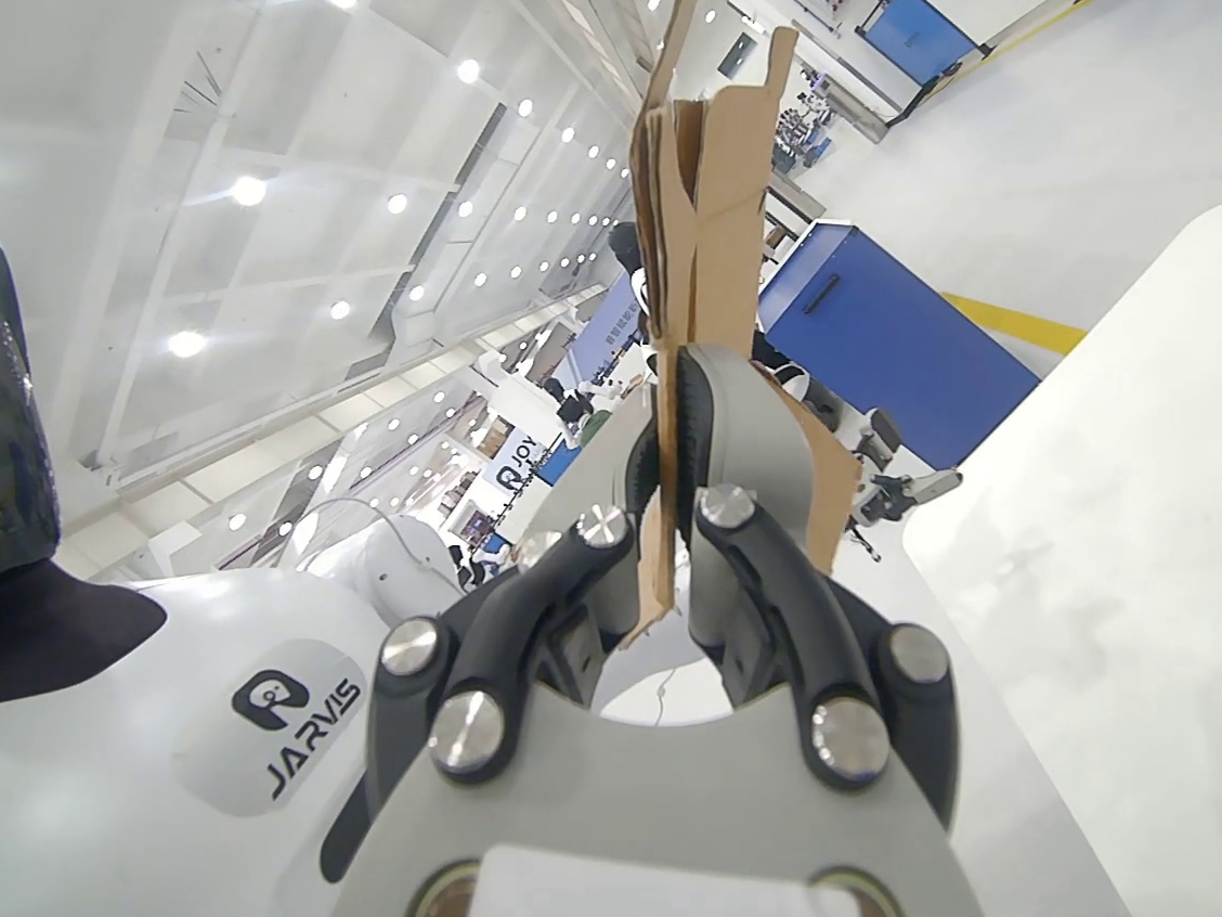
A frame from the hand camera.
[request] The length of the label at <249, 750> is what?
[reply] 9 cm
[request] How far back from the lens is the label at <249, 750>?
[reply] 23 cm
